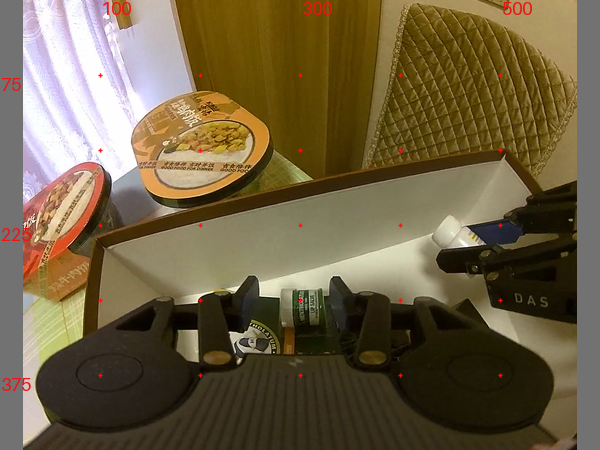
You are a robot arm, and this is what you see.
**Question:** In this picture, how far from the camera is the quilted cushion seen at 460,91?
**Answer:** Approximately 42.7 cm

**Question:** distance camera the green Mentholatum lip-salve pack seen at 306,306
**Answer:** Approximately 19.5 cm

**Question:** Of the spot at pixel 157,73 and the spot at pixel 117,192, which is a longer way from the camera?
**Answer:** The spot at pixel 157,73

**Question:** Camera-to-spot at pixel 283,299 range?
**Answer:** Approximately 19.5 cm

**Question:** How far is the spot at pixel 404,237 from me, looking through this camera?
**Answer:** Approximately 24.9 cm

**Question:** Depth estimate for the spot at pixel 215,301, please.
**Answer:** Approximately 9.3 cm

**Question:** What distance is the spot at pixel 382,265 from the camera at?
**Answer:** Approximately 24.8 cm

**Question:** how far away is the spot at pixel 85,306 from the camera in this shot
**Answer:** Approximately 11.3 cm

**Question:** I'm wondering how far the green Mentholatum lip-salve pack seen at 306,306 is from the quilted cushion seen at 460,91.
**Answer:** Approximately 52.8 cm

